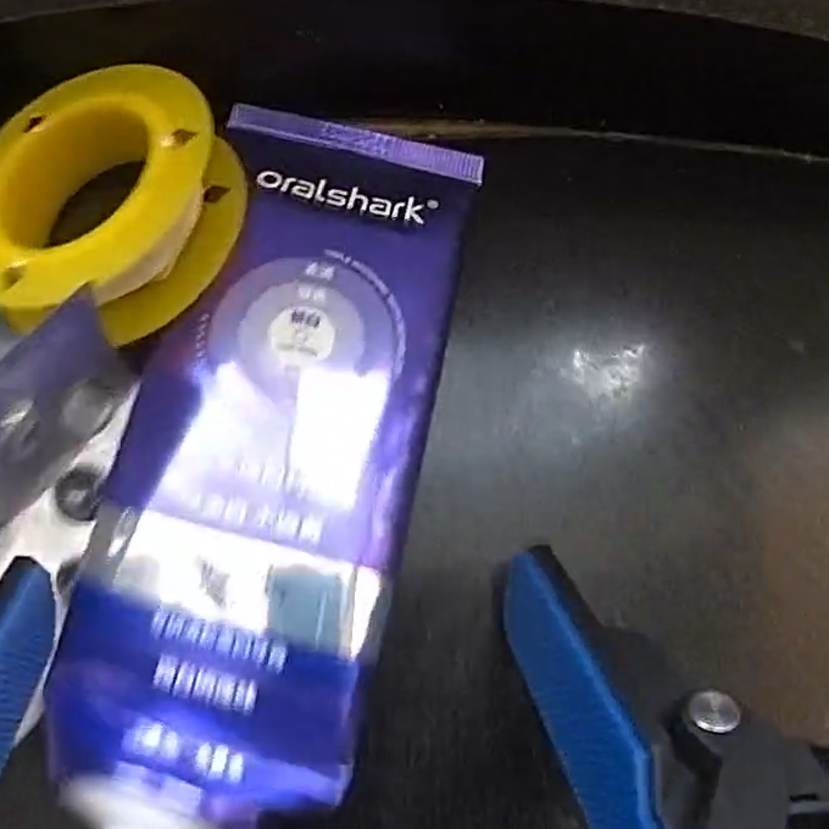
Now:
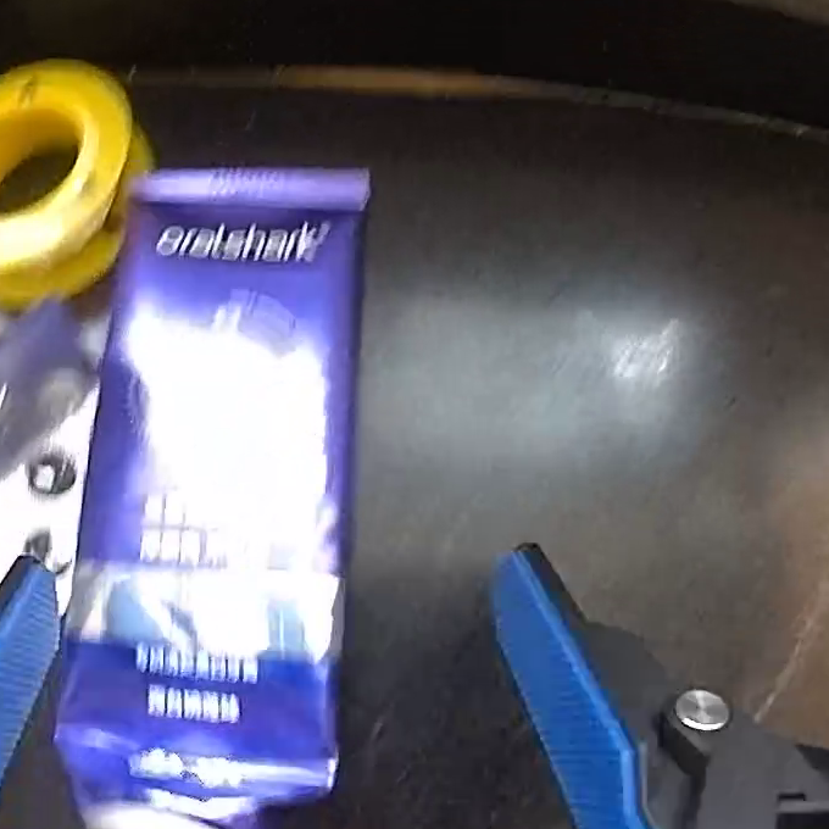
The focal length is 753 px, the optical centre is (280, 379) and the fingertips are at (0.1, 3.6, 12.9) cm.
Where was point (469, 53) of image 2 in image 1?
[463, 96]
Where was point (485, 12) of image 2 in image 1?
[481, 40]
